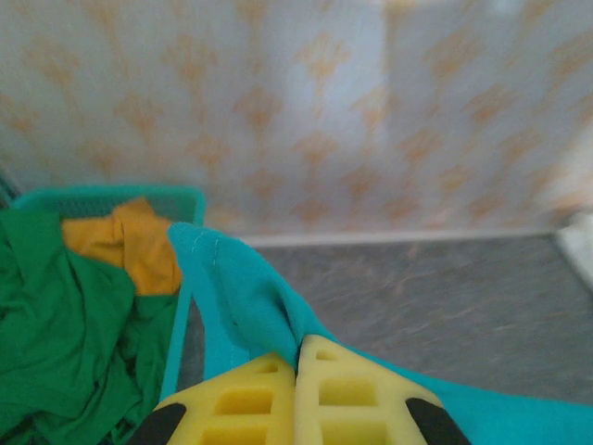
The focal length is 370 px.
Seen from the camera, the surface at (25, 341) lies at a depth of 37.3 cm.
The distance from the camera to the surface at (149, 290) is 44.9 cm.
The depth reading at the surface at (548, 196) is 58.0 cm.
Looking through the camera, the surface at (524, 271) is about 55.3 cm away.
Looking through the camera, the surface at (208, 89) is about 41.3 cm away.
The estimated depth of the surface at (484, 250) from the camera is 57.7 cm.
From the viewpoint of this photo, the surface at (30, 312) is 38.3 cm away.
